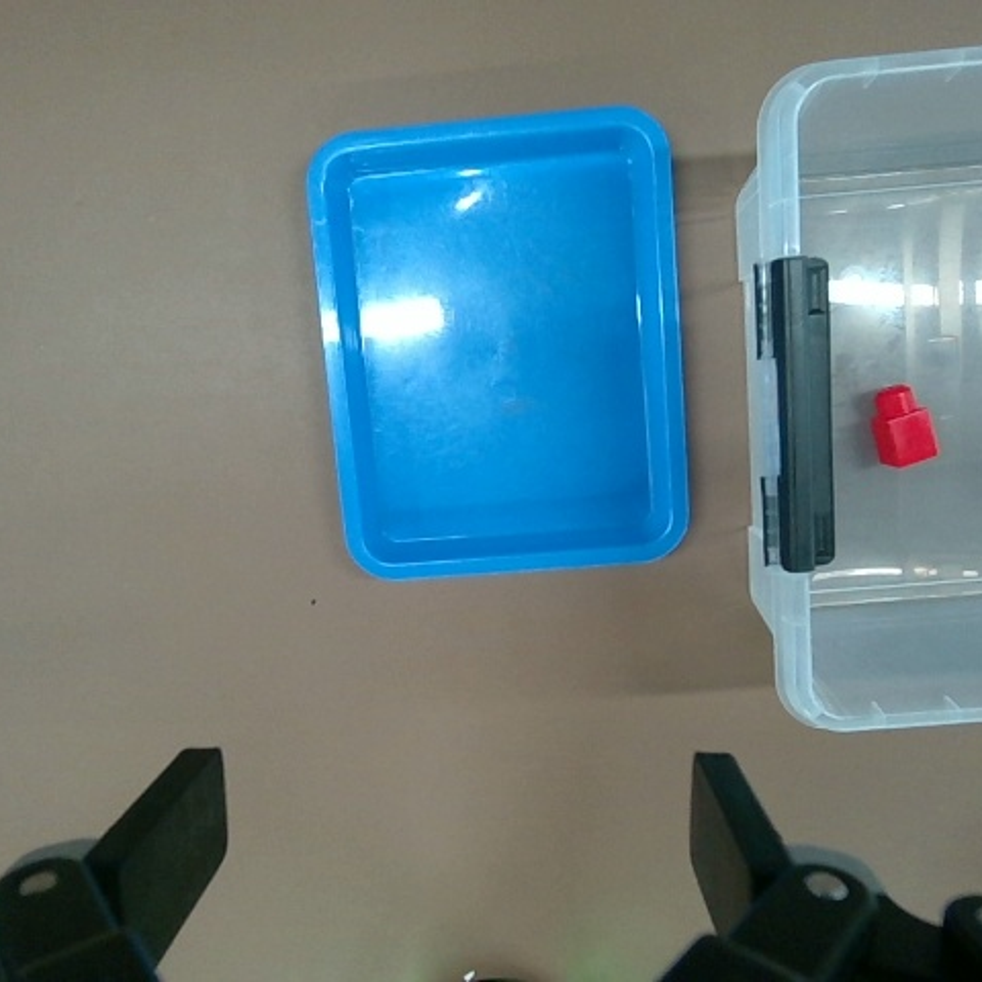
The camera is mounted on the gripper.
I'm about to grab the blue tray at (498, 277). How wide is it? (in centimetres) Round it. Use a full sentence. The span of the blue tray at (498, 277) from edge to edge is 26 cm.
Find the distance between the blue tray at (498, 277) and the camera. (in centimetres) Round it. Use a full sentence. In camera coordinates, the blue tray at (498, 277) has a depth of 61 cm.
